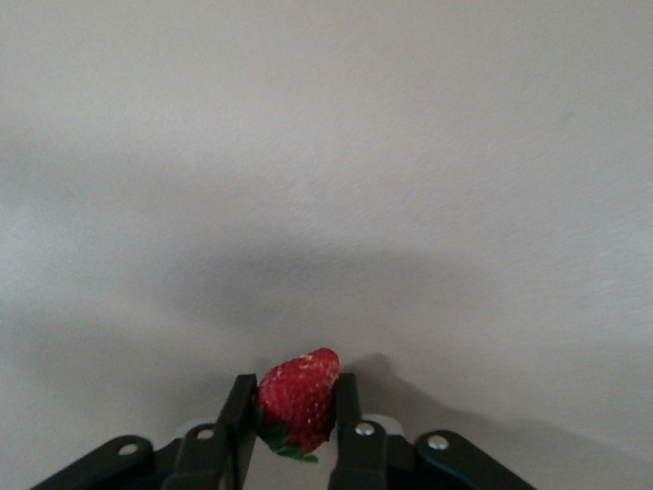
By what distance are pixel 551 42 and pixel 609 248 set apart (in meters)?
0.081

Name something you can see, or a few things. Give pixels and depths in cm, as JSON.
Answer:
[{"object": "strawberry", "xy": [297, 403], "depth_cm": 14.0}]

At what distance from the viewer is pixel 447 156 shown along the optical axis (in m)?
0.172

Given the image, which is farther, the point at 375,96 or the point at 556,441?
the point at 375,96

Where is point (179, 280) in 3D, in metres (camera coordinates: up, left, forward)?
(-0.018, 0.074, 0.211)

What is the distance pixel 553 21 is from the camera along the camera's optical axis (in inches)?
6.36

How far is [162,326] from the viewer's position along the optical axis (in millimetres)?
212

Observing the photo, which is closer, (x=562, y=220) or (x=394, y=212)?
(x=562, y=220)

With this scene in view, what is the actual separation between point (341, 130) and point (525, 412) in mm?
135

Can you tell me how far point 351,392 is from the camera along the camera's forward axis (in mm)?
143

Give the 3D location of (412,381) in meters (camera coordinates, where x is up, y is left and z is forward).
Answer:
(-0.055, -0.035, 0.170)

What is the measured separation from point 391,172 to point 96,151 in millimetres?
167

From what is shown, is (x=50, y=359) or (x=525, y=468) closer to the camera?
(x=525, y=468)

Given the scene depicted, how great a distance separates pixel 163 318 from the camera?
0.213m

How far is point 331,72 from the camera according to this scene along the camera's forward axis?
192 millimetres

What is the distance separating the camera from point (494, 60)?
0.168m

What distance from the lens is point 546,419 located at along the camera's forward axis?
0.153 metres

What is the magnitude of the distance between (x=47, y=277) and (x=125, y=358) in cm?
7.2
